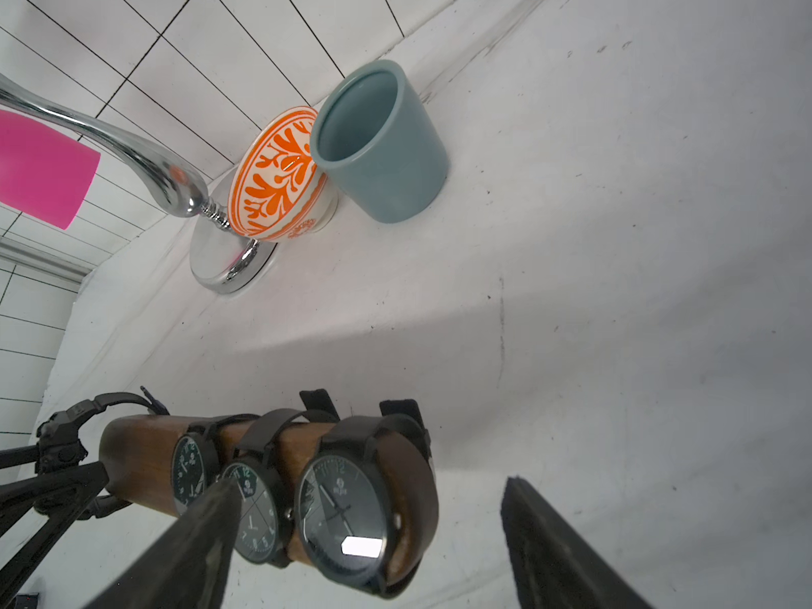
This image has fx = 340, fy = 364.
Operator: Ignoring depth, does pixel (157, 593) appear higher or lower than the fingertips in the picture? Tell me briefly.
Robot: In the picture, pixel (157, 593) appears lower than the fingertips.
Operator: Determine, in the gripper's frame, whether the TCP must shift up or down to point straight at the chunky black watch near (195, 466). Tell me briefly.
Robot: The gripper should go down.
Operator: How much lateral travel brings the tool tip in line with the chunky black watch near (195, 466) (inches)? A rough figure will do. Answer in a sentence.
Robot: Laterally, the chunky black watch near (195, 466) lies away from the gripper tips by 3 inches left.
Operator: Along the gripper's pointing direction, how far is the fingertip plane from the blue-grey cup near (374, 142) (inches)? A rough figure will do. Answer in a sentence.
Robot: The gripper's remaining advance to be level with the blue-grey cup near (374, 142) is 6 inches.
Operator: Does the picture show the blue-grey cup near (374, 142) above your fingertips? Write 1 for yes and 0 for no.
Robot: 1.
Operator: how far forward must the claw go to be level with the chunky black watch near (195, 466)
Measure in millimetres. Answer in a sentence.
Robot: To be level with the chunky black watch near (195, 466), the gripper must still advance 55 millimetres.
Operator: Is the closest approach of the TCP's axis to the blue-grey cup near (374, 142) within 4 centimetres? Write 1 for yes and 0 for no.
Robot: 0
